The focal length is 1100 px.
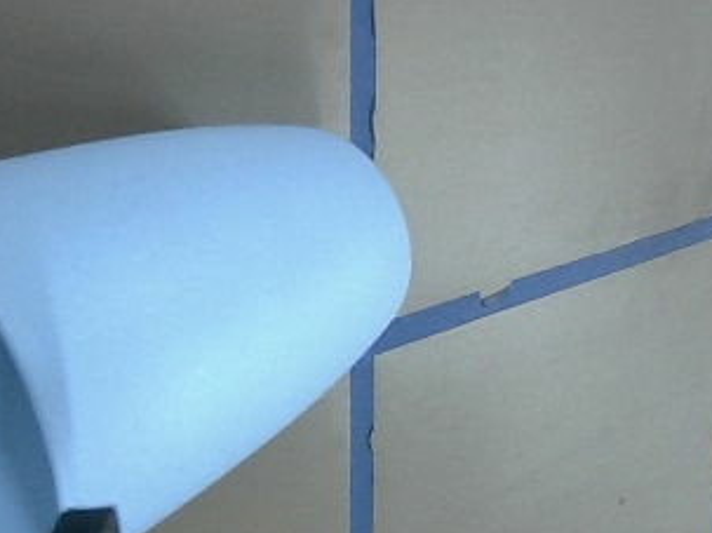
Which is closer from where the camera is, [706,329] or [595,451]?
[595,451]

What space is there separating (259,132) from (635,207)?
8.42 inches

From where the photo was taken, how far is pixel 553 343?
39.8 cm

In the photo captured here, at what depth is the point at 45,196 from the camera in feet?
0.633

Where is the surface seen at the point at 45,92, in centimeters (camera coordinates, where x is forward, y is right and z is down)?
(24.2, -6.8, -3.8)

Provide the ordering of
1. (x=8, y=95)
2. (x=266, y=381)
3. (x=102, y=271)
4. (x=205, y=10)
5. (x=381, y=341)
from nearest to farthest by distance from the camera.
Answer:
1. (x=102, y=271)
2. (x=266, y=381)
3. (x=8, y=95)
4. (x=205, y=10)
5. (x=381, y=341)

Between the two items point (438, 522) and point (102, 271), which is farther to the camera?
point (438, 522)

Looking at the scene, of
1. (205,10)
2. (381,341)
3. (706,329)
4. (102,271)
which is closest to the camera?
(102,271)

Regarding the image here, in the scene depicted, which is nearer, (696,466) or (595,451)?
(595,451)

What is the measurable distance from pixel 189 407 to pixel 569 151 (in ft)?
0.718

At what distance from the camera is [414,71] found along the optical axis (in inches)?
12.50

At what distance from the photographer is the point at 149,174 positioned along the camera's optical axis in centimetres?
21.0

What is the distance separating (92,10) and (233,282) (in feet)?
0.261

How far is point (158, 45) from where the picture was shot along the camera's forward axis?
0.259 meters

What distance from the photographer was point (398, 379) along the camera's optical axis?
344 mm

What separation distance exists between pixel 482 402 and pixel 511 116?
0.099 metres

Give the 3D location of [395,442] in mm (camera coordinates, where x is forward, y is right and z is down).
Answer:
(351, 13, 56)

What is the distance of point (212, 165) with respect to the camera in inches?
8.71

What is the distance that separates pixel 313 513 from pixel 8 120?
0.509 ft

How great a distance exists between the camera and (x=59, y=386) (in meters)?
0.175

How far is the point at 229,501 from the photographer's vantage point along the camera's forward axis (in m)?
0.307

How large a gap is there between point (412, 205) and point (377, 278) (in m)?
0.089

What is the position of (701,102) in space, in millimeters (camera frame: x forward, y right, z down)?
(431, 136, -65)
